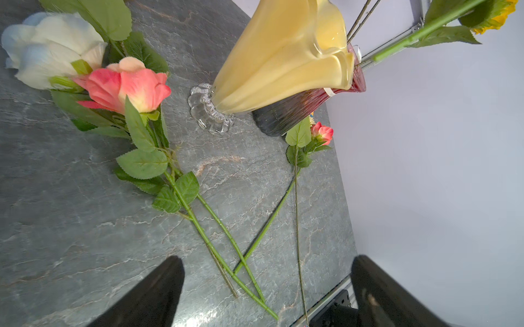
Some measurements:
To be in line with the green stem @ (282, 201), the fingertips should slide 0.04 metres right.
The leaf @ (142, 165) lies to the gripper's left.
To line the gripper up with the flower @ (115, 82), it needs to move 0.15 metres left.
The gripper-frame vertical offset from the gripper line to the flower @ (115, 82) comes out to 0.07 metres up.
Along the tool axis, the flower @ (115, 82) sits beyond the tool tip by 0.14 metres.
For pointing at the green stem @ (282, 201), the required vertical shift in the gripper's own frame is down.
